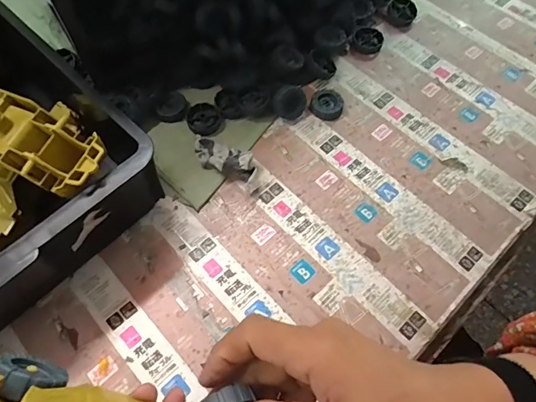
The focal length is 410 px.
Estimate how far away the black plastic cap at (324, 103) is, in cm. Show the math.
Endpoints: (309, 105), (344, 104)
Physical size ≈ 4.2 cm
Size in the image = sqrt((344 - 309)^2 + (105 - 104)^2) = 35 px
Depth = focal length * physical size / size in the image = 410 * 4.2 / 35 = 49.2 cm
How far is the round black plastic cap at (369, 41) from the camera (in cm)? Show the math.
Endpoints: (350, 42), (383, 41)
Physical size ≈ 4.3 cm
Size in the image = sqrt((383 - 350)^2 + (42 - 41)^2) = 33 px
Depth = focal length * physical size / size in the image = 410 * 4.3 / 33 = 53.4 cm
